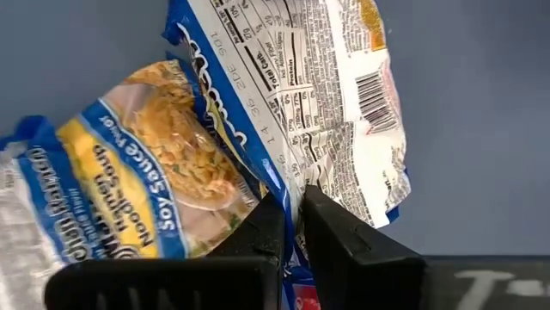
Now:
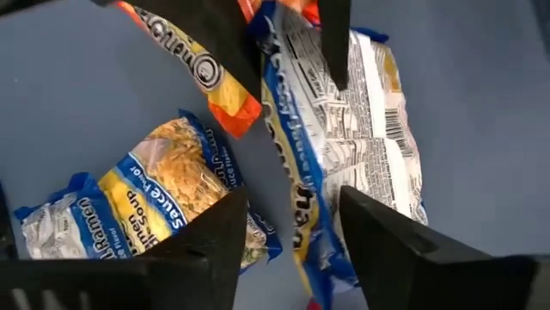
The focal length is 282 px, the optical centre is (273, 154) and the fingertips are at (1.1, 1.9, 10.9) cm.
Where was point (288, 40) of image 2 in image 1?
out of view
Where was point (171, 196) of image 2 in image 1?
[152, 155]
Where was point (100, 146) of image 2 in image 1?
[61, 92]
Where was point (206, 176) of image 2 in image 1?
[197, 133]
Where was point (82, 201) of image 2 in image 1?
[34, 153]
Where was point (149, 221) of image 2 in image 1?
[122, 183]
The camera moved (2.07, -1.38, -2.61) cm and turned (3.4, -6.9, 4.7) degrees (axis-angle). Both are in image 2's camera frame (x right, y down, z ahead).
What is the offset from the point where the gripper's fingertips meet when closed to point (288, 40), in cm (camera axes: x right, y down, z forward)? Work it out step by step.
Same point in image 1: out of view, so can't triangulate
Depth ≈ 11.0 cm
Right of the camera = (x - centre x) × depth / focal length = (288 - 273) × 11.0 / 282 = 0.6 cm
Down from the camera = (y - centre y) × depth / focal length = (40 - 154) × 11.0 / 282 = -4.4 cm
Offset = (right, down, depth) - fingertips = (0.6, -4.4, 11.0) - (1.1, 1.9, 10.9) = (-0.5, -6.3, 0.1) cm
Would closing now pinch that exact spot? no
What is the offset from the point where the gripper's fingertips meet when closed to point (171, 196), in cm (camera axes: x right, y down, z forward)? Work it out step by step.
Same point in image 1: (152, 155)
Lens distortion: small
With the camera's turn undone = (152, 155) rotated by (-3.4, 6.9, -4.7) degrees = (191, 180)
Disparity in x = 191 - 171 = 20 px
Pixels from centre = 191 - 273 = -82 px
Depth = (focal length × move right - pixels from centre × move ahead) / disparity = (282 × 2.07 - (-82) × (-2.61)) / 20 = (583.74 - 214.02) / 20 = 369.72 / 20 = 18.5 cm
Right of the camera = (x - centre x) × depth / focal length = (171 - 273) × 18.5 / 282 = -6.7 cm
Down from the camera = (y - centre y) × depth / focal length = (196 - 154) × 18.5 / 282 = 2.8 cm
Offset = (right, down, depth) - fingertips = (-6.7, 2.8, 18.5) - (1.1, 1.9, 10.9) = (-7.8, 0.9, 7.6) cm
Would closing now pinch that exact spot? no
